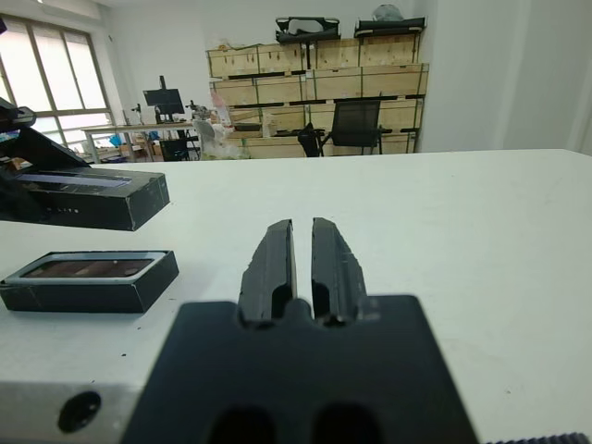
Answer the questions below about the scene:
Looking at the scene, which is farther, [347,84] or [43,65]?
[43,65]

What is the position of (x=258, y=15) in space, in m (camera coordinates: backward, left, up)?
(-2.647, 0.459, 2.161)

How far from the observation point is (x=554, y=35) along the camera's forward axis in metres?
1.889

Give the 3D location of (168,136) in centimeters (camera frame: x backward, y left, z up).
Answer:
(-375.7, 187.7, 138.6)

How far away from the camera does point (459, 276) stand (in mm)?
197

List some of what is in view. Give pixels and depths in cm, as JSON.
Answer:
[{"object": "lid", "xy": [88, 196], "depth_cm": 17.5}, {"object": "chair", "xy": [356, 125], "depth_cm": 236.6}, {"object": "box", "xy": [88, 291], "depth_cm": 17.4}]

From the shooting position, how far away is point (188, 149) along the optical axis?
382.2 cm

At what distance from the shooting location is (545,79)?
6.591ft

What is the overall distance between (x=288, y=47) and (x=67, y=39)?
3751 millimetres

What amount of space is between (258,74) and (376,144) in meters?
1.438

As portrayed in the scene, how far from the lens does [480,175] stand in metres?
0.465

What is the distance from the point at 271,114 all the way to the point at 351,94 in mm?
867

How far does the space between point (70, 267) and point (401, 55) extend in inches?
118.92

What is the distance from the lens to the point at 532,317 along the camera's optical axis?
155 millimetres

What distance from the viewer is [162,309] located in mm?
180

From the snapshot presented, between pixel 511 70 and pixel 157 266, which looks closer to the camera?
pixel 157 266

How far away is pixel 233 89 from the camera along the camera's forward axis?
9.500ft

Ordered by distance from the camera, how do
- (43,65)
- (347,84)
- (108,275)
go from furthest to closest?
1. (43,65)
2. (347,84)
3. (108,275)
